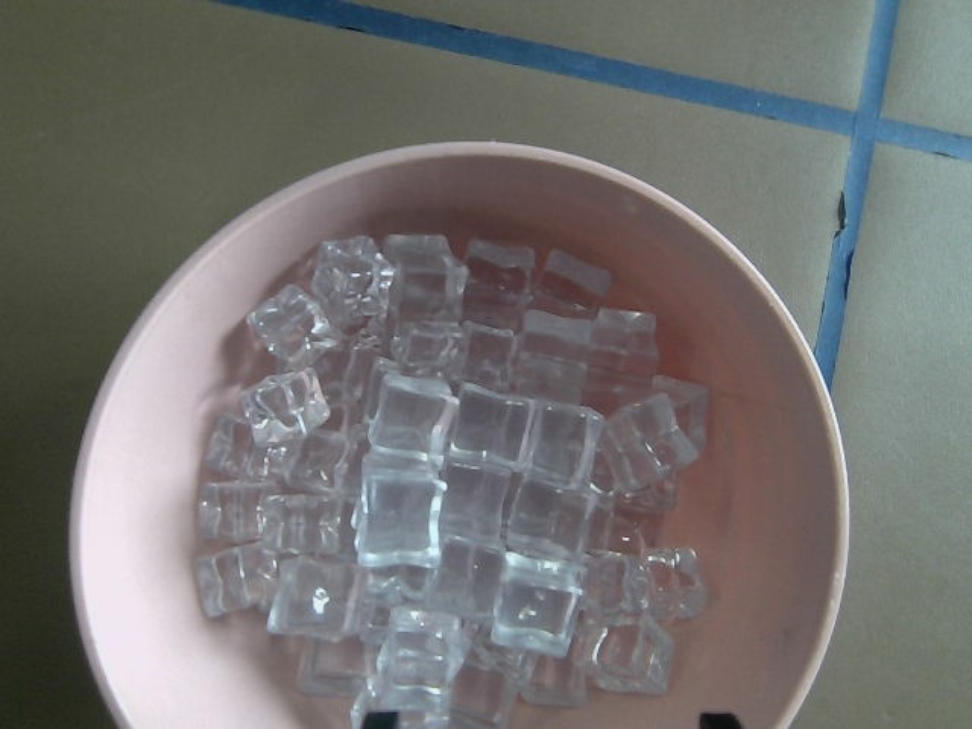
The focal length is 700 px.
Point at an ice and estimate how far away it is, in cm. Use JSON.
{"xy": [284, 406], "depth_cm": 22.1}
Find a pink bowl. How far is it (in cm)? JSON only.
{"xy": [761, 512], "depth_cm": 22.1}
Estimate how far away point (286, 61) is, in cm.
26.7
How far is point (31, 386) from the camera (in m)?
0.262
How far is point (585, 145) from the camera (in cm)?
28.0
